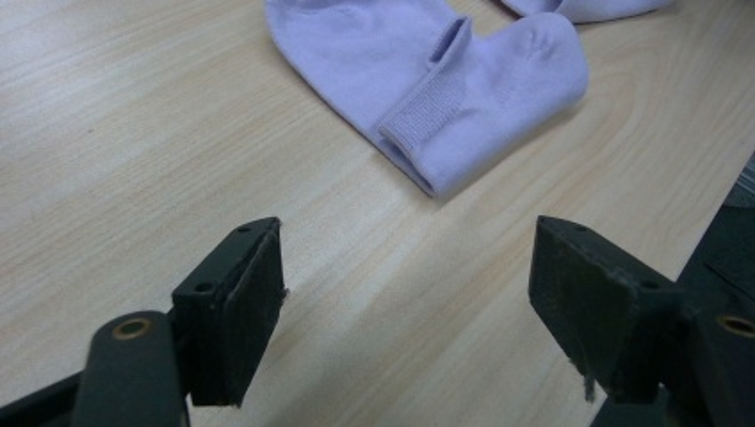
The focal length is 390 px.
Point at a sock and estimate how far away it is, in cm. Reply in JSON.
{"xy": [442, 93], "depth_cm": 14.7}
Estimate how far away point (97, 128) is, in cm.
14.0
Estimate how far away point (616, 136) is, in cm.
16.9
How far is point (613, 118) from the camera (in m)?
0.174
